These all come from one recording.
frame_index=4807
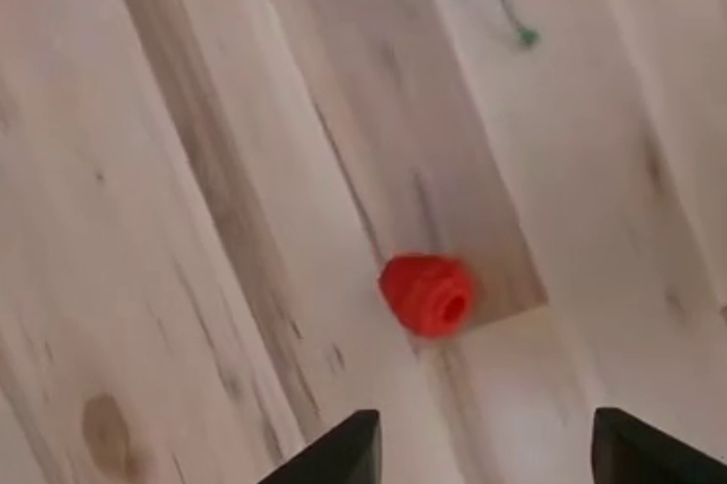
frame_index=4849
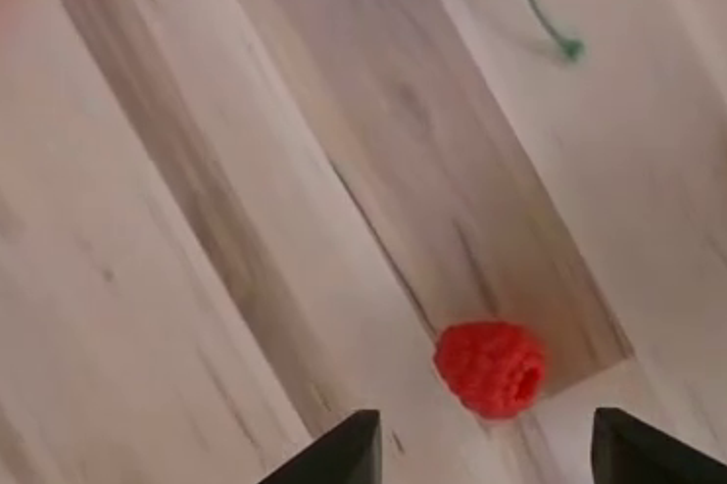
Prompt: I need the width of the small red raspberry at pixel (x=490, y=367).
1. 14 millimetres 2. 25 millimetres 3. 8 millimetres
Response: 2.

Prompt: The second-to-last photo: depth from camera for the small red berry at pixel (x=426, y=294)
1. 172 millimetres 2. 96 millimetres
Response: 1.

